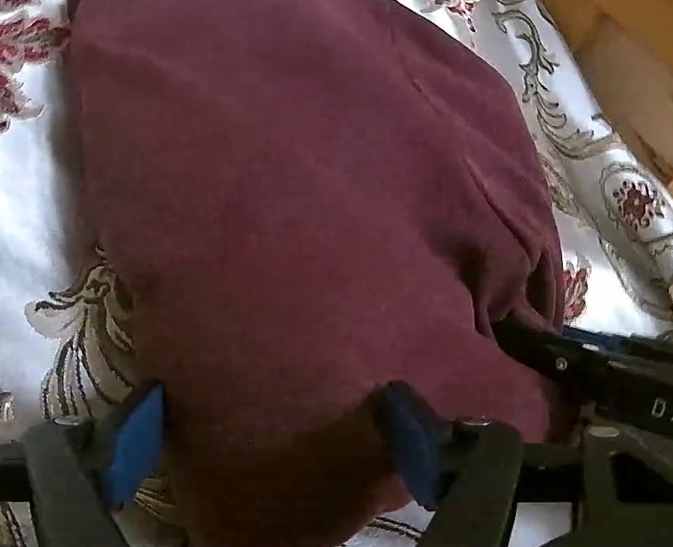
The 3D distance between the surface at x=205, y=71 and the surface at x=410, y=111 comes to 3 inches.
Measured point to point, the surface at x=510, y=460 and the surface at x=642, y=402 are 5 inches apart.
From the lens, the surface at x=168, y=164 is about 7 inches away.
Subtracting the depth of the surface at x=510, y=460 from that of the surface at x=205, y=71 gives 4 inches.
